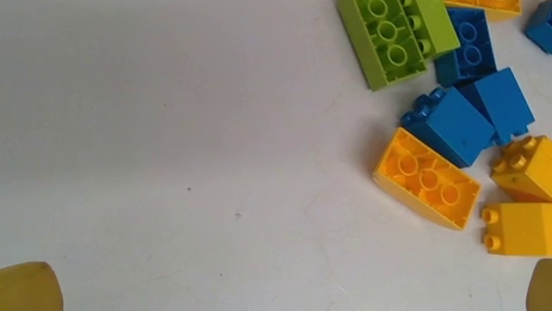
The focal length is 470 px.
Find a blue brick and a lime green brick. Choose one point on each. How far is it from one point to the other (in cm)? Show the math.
Blue brick: pixel (442, 120), depth: about 27.2 cm
Lime green brick: pixel (375, 22), depth: about 29.3 cm
Offset in the image plane: about 7.0 cm
Depth offset = 29.3 - 27.2 = 2.1 cm
Distance = sqrt(offset in the image plane^2 + depth offset^2) = sqrt(7.0^2 + 2.1^2) = 7.3 cm
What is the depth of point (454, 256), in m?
0.290
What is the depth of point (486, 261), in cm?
29.7
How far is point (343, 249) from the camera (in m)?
0.270
